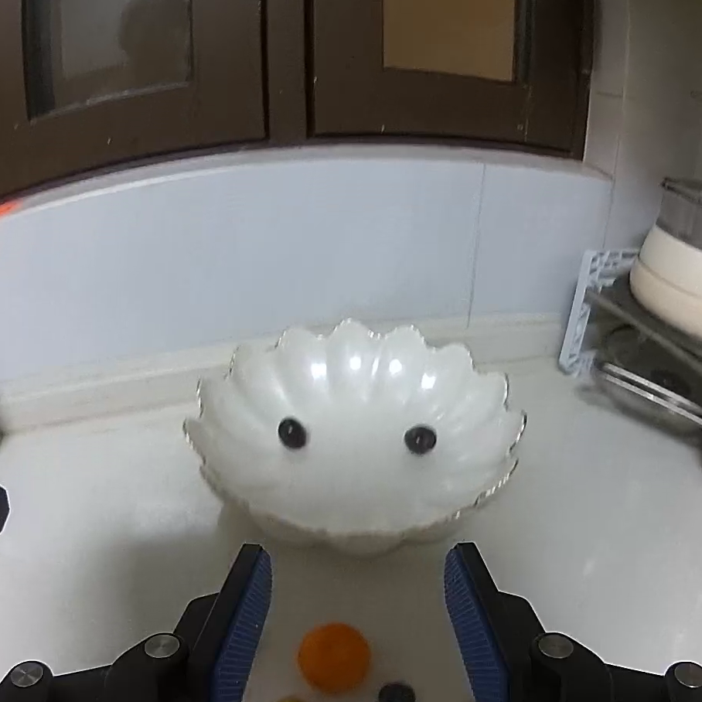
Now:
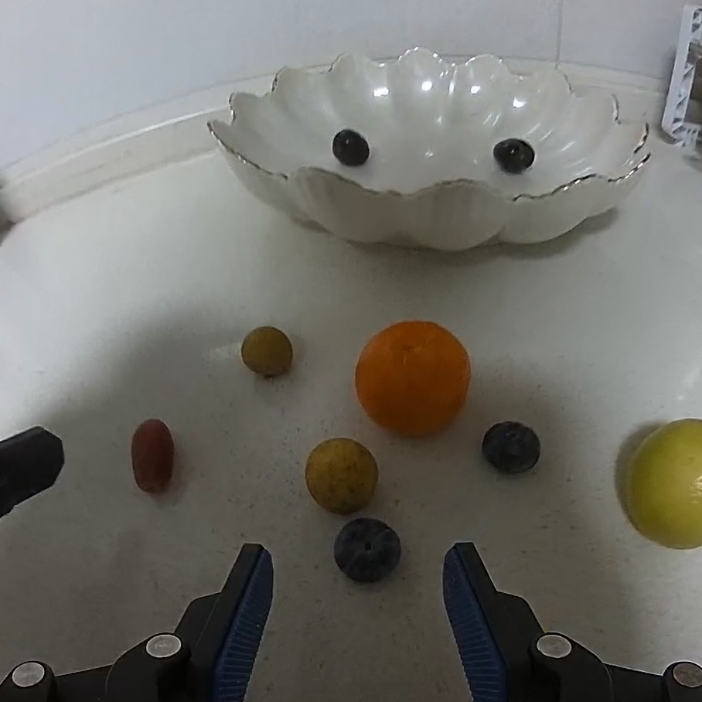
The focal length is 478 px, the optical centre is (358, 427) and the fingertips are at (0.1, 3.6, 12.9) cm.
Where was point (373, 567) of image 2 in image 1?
out of view
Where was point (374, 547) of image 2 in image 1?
out of view
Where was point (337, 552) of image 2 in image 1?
out of view
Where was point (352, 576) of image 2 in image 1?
out of view
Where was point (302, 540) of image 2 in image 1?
out of view
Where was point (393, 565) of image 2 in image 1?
out of view
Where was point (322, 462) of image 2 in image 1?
out of view
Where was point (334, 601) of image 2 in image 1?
out of view
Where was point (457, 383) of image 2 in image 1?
[362, 666]
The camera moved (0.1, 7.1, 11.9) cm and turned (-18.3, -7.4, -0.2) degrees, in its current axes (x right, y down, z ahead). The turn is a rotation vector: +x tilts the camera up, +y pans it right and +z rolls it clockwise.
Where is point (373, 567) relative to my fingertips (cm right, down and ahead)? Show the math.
Same point in image 1: out of view, so can't triangulate
Depth by eye ≈ 15.3 cm
Right of the camera = (x − centre x) × depth / focal length = (373 − 358) × 15.3 / 478 = 0.5 cm
Down from the camera = (y − centre y) × depth / focal length = (567 − 427) × 15.3 / 478 = 4.5 cm
Offset = (right, down, depth) − fingertips = (0.5, 4.5, 15.3) − (0.1, 3.6, 12.9) = (0.4, 0.9, 2.4) cm
Would closing now pinch that exact spot? no
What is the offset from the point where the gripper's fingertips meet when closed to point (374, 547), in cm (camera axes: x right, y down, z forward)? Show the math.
Same point in image 1: out of view, so can't triangulate
Depth by eye ≈ 15.4 cm
Right of the camera = (x − centre x) × depth / focal length = (374 − 358) × 15.4 / 478 = 0.5 cm
Down from the camera = (y − centre y) × depth / focal length = (547 − 427) × 15.4 / 478 = 3.9 cm
Offset = (right, down, depth) − fingertips = (0.5, 3.9, 15.4) − (0.1, 3.6, 12.9) = (0.4, 0.3, 2.5) cm
Would closing now pinch that exact spot? no
